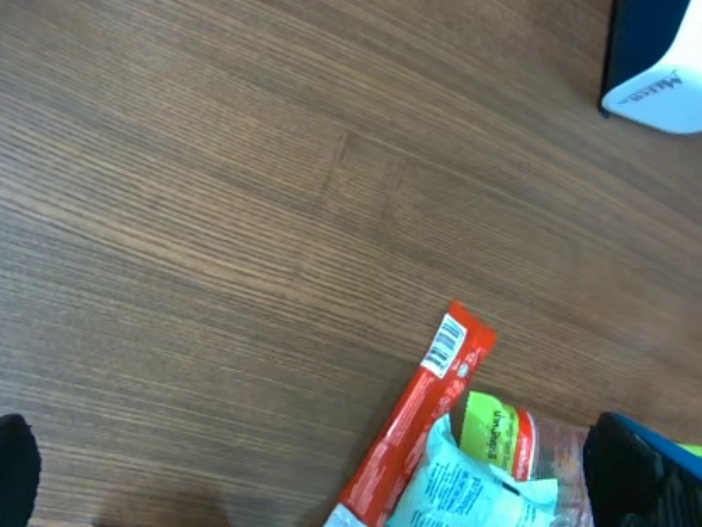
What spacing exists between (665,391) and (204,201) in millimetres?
325

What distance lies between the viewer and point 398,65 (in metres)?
0.30

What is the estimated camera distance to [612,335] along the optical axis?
363 millimetres

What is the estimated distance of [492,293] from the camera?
326mm

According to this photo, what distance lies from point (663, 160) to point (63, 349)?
383 mm

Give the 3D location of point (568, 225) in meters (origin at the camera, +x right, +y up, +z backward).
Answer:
(0.133, 0.024, -0.349)

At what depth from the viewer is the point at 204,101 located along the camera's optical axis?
0.854 feet

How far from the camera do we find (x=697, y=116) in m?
0.35

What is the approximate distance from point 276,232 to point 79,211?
0.301ft

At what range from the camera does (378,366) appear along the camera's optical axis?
0.971 ft

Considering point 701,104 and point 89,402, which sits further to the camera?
point 701,104

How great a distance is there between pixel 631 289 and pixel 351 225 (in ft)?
0.66

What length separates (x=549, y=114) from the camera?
1.130 ft

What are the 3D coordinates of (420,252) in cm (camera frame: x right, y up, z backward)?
(3.8, 0.6, -30.7)

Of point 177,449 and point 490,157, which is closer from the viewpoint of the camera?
point 177,449

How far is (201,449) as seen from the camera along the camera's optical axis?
0.26 meters

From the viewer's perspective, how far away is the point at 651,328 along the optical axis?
0.38 m

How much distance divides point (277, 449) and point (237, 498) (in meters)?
0.03

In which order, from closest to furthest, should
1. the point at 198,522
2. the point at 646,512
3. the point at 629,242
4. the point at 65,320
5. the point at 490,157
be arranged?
the point at 646,512, the point at 65,320, the point at 198,522, the point at 490,157, the point at 629,242

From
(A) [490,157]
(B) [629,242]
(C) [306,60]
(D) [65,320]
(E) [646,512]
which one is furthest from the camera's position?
(B) [629,242]

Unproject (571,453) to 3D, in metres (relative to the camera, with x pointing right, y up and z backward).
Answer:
(0.133, -0.114, -0.344)

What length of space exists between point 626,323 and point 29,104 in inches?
14.27

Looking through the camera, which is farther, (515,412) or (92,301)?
(515,412)
